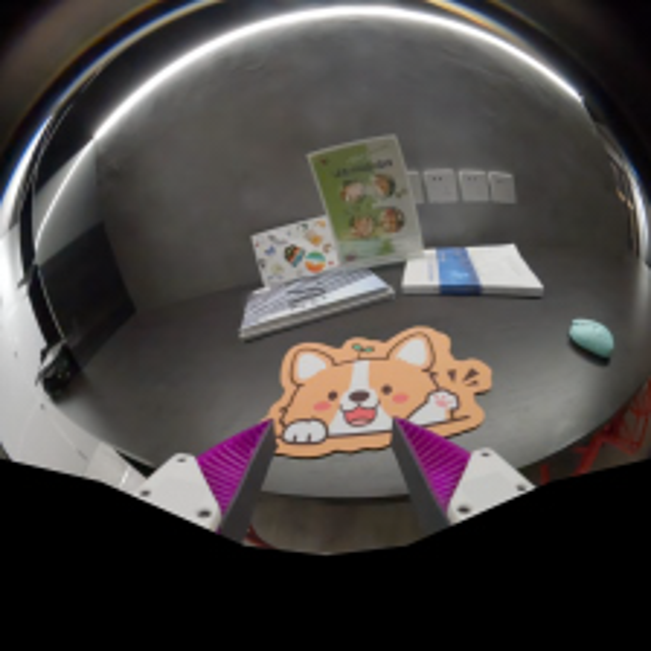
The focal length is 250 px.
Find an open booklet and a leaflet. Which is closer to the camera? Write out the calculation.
Open booklet: pixel (309, 300), depth ≈ 51.4 cm
Leaflet: pixel (292, 248), depth ≈ 64.4 cm
Comparison: 51.4 < 64.4
Closer: open booklet
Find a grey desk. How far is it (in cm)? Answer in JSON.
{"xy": [175, 364], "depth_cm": 44.0}
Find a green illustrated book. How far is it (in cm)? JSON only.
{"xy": [361, 199], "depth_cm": 53.0}
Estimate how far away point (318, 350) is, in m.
0.374
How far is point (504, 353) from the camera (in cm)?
27.6
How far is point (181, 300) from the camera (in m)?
0.815
